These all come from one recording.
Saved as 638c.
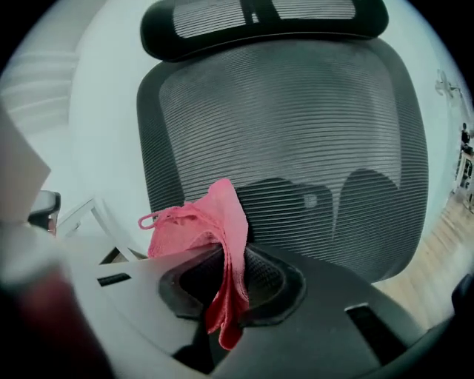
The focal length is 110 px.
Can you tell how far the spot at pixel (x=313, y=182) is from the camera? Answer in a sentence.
The spot at pixel (x=313, y=182) lies at roughly 11 cm from the camera.

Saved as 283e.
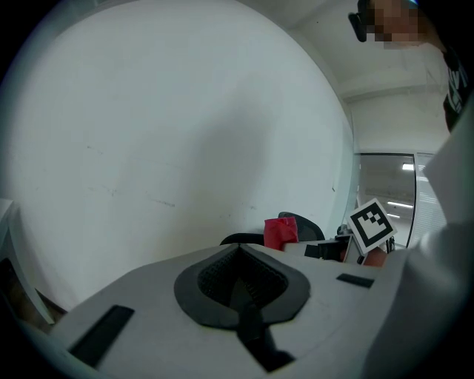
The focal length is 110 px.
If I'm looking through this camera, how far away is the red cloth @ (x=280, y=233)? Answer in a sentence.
Looking through the camera, the red cloth @ (x=280, y=233) is about 20 cm away.

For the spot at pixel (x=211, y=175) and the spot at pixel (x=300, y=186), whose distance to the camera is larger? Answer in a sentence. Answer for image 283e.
Checking the spot at pixel (x=211, y=175) against the spot at pixel (x=300, y=186), the farther from the camera turns out to be the spot at pixel (x=300, y=186).

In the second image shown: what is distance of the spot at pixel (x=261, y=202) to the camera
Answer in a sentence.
The spot at pixel (x=261, y=202) sits 41 cm from the camera.

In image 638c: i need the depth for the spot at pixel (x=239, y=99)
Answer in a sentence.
Along the camera's viewing axis, the spot at pixel (x=239, y=99) is 12 cm out.

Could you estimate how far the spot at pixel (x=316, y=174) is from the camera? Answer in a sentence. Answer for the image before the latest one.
Measured from the camera, the spot at pixel (x=316, y=174) is 11 cm away.

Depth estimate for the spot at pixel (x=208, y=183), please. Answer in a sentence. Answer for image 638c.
The spot at pixel (x=208, y=183) is at a depth of 14 cm.

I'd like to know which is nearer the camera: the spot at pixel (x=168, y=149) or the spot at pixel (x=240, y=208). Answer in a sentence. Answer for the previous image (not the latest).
When the spot at pixel (x=168, y=149) and the spot at pixel (x=240, y=208) are compared by distance to the camera, the closer is the spot at pixel (x=240, y=208).

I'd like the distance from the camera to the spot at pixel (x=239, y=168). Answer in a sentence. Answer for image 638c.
The spot at pixel (x=239, y=168) is at a depth of 13 cm.

